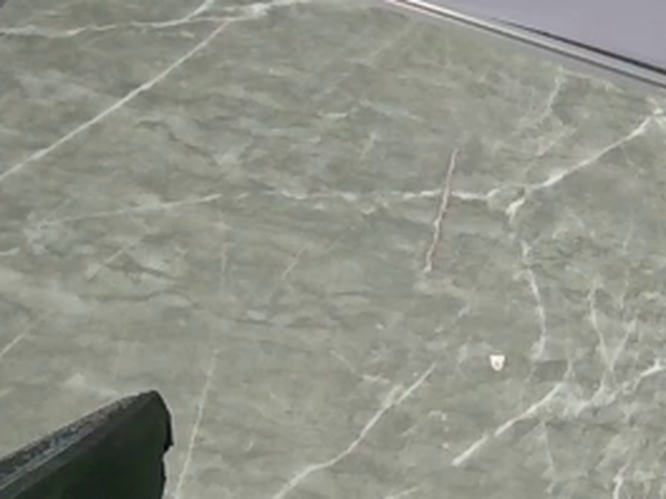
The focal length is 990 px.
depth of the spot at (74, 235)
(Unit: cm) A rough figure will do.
~52 cm

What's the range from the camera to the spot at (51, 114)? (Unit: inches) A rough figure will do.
~23 in

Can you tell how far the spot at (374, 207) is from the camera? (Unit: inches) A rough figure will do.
~22 in

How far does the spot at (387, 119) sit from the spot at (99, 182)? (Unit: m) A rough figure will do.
~0.18 m

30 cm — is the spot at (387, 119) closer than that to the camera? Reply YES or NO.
NO

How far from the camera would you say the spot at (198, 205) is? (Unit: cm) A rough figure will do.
~55 cm

